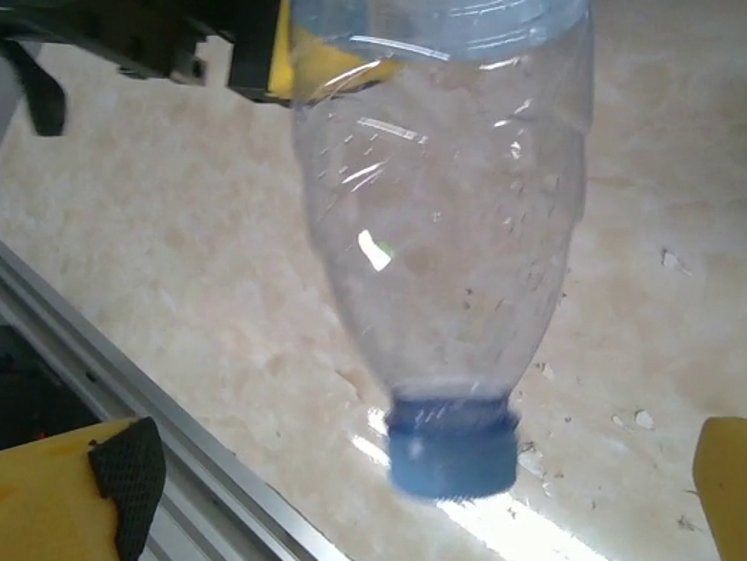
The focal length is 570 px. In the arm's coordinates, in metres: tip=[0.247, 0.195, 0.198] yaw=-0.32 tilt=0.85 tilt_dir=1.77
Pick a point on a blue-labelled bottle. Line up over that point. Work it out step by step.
Blue-labelled bottle: at (442, 37)
Spot straight below the gripper: (523, 426)
Offset right in the image: about 0.004 m
Offset up in the image: about 0.077 m
Image right, in the arm's axes = (cos(yaw), sin(yaw)) = (cos(-0.32), sin(-0.32)) = (0.949, -0.315)
Image up, in the arm's axes = (-sin(yaw), cos(yaw)) = (0.315, 0.949)
Move = offset right * image right + offset up * image up = 0.004 * (0.949, -0.315) + 0.077 * (0.315, 0.949) = (0.028, 0.072) m
Goal = tip + move = (0.247, 0.195) + (0.028, 0.072) = (0.275, 0.267) m
Length of the move = sqrt(0.028^2 + 0.072^2) = 0.077 m
Lined up to begin with (within 0.02 m)? 0.077 >= 0.02, so no
